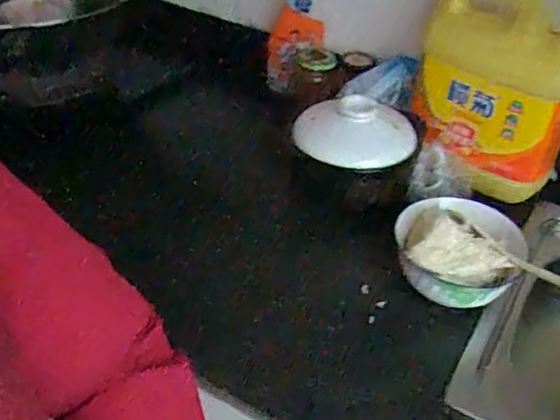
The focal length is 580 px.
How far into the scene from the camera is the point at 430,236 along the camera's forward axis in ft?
2.067

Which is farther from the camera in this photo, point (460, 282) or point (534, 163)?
point (534, 163)

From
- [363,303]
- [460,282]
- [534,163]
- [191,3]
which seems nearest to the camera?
[460,282]

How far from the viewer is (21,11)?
2.881 feet

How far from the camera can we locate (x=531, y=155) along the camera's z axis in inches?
28.73

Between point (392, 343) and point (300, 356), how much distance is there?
0.341 ft

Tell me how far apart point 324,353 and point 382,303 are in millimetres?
89

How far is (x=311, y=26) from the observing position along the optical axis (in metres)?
0.910

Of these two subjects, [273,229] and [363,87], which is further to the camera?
[363,87]

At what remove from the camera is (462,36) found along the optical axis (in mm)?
780

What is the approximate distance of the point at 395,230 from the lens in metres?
0.655

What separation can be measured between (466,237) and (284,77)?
0.487 m

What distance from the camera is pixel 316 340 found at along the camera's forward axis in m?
0.646

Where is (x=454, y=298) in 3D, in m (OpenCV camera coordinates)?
(0.188, 0.096, 0.611)

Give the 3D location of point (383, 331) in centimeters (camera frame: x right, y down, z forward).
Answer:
(11.7, 13.7, 64.3)

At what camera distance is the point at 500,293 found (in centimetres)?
61.0

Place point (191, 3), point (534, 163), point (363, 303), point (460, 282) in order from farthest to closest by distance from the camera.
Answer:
1. point (191, 3)
2. point (534, 163)
3. point (363, 303)
4. point (460, 282)

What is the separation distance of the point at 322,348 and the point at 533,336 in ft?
1.126

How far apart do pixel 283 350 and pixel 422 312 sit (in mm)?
163

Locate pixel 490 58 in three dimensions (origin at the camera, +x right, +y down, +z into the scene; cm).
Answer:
(28.7, -20.7, 77.1)

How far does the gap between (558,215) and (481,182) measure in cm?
11.1

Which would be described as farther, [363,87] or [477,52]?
[363,87]

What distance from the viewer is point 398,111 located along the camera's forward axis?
807mm
